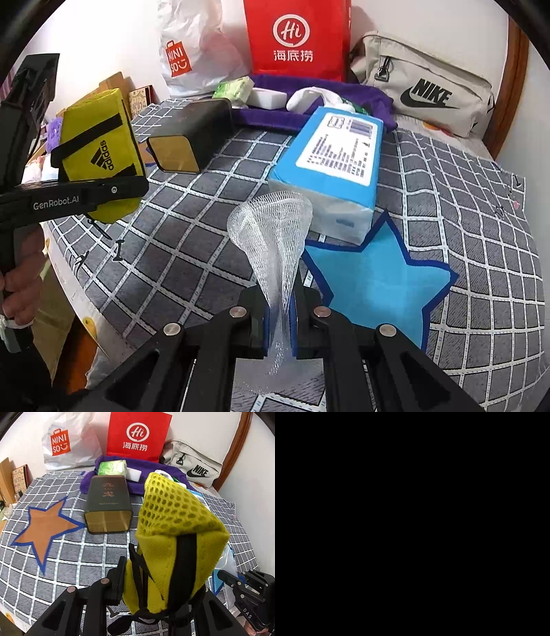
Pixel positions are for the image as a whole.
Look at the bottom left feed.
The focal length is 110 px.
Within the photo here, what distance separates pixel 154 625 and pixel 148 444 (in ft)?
1.76

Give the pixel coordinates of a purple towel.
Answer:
(153, 468)

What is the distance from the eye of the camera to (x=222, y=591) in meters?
0.16

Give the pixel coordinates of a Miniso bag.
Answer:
[65,439]

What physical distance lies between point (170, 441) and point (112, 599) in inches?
22.09

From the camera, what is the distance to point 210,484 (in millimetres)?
494

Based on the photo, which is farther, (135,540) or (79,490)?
(79,490)

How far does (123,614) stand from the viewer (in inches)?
4.94

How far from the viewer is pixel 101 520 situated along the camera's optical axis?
17.8 centimetres

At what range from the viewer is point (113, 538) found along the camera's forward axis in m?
0.20

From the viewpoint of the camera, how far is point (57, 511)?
0.21 metres

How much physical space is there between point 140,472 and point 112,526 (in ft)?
0.71

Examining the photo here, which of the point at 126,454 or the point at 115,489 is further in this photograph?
the point at 126,454

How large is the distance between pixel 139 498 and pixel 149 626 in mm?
284

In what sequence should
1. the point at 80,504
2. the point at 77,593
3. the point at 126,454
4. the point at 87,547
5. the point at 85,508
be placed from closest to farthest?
the point at 77,593
the point at 85,508
the point at 87,547
the point at 80,504
the point at 126,454

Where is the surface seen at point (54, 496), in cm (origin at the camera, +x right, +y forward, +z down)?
(-23.1, 24.4, -8.0)

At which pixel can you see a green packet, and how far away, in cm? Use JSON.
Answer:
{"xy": [111, 467], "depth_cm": 27.3}

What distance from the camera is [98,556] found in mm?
176

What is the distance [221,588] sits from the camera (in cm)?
17.0

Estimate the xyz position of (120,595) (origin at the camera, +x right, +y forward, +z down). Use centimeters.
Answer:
(-1.2, 6.6, 5.0)

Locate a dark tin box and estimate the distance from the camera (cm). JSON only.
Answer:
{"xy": [107, 503], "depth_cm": 17.3}
